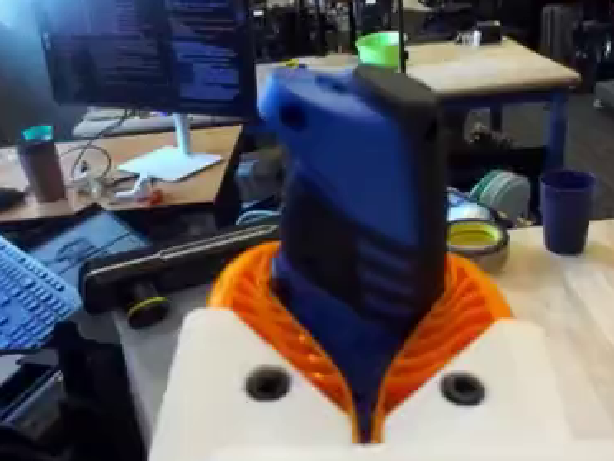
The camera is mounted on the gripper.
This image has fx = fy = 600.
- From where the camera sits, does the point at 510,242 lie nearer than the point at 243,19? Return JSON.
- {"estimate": true}
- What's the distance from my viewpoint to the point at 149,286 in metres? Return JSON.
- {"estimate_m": 0.257}
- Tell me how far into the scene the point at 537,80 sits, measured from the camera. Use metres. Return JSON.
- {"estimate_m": 1.762}
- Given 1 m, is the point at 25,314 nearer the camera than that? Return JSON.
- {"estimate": true}
